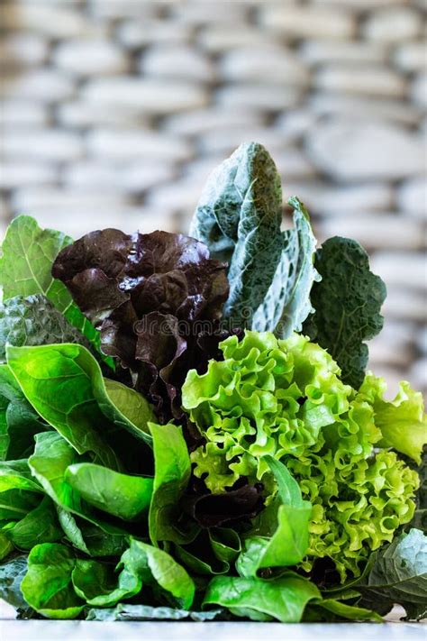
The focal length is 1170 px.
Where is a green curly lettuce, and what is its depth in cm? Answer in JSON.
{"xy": [306, 441], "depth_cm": 69.2}
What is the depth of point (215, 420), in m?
0.700
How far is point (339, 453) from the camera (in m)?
0.710
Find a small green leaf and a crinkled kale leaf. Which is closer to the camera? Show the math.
Small green leaf: pixel (168, 482), depth ≈ 67.3 cm
Crinkled kale leaf: pixel (346, 306), depth ≈ 80.4 cm
Compare the depths: 67.3 < 80.4
Answer: small green leaf
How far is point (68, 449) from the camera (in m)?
0.689
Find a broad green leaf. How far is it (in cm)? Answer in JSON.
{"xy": [242, 225], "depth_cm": 81.0}
